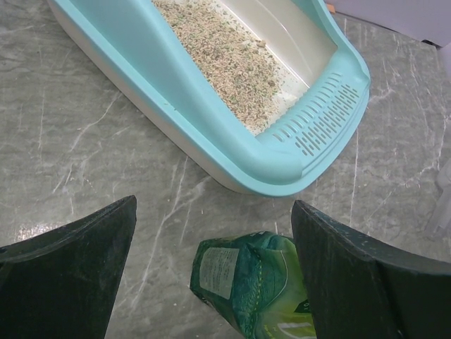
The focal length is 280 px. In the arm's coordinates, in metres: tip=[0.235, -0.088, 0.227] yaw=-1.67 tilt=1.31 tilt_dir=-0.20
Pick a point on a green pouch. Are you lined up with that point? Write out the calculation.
Green pouch: at (248, 275)
Spot straight below the gripper: (156, 251)
Offset right in the image ≈ 0.055 m
Offset up in the image ≈ -0.032 m
Image right, in the arm's axes = (cos(yaw), sin(yaw)) = (cos(-1.67), sin(-1.67)) = (-0.099, -0.995)
Image up, in the arm's axes = (-sin(yaw), cos(yaw)) = (0.995, -0.099)
Move = offset right · image right + offset up · image up = 0.055 · (-0.099, -0.995) + (-0.032) · (0.995, -0.099) = (-0.037, -0.052) m
New position = tip + move = (0.235, -0.088) + (-0.037, -0.052) = (0.198, -0.140) m
Length of the move = √((-0.037)² + (-0.052)²) = 0.064 m
Lined up (within 0.02 m)? 0.064 ≥ 0.02, so no
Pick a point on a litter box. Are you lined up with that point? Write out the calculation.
Litter box: at (125, 37)
Spot straight below the gripper: (156, 251)
Offset right in the image ≈ -0.072 m
Offset up in the image ≈ 0.197 m
Image right, in the arm's axes = (cos(yaw), sin(yaw)) = (cos(-1.67), sin(-1.67)) = (-0.099, -0.995)
Image up, in the arm's axes = (-sin(yaw), cos(yaw)) = (0.995, -0.099)
Move = offset right · image right + offset up · image up = -0.072 · (-0.099, -0.995) + 0.197 · (0.995, -0.099) = (0.203, 0.052) m
New position = tip + move = (0.235, -0.088) + (0.203, 0.052) = (0.438, -0.036) m
Length of the move = √(0.203² + 0.052²) = 0.210 m
Lined up (within 0.02 m)? 0.210 ≥ 0.02, so no
